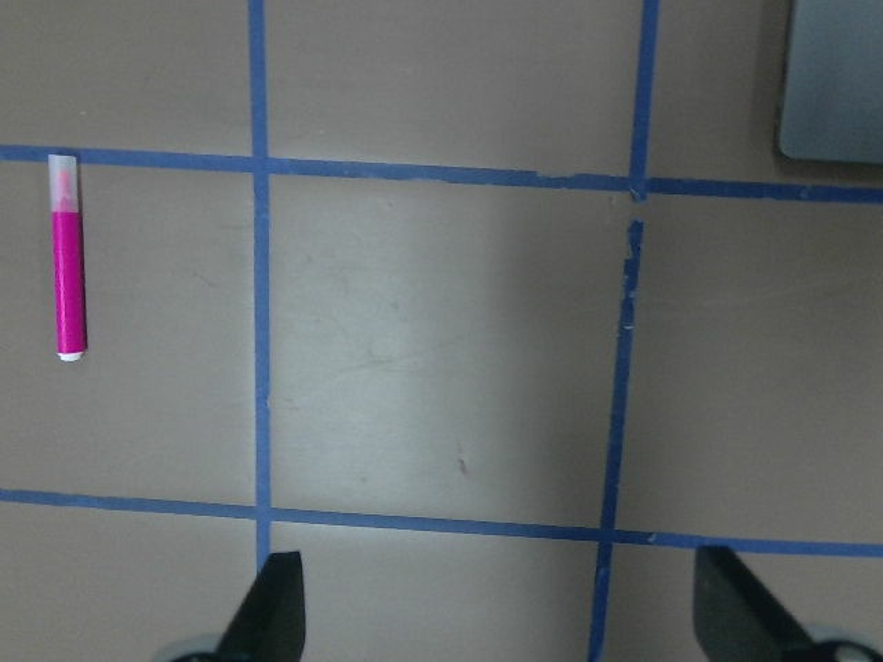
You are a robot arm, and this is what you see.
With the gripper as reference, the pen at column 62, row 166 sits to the left.
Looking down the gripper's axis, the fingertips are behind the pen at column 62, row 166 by 26.0 cm.
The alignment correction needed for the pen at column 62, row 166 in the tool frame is 25.7 cm to the left and 13.5 cm up.
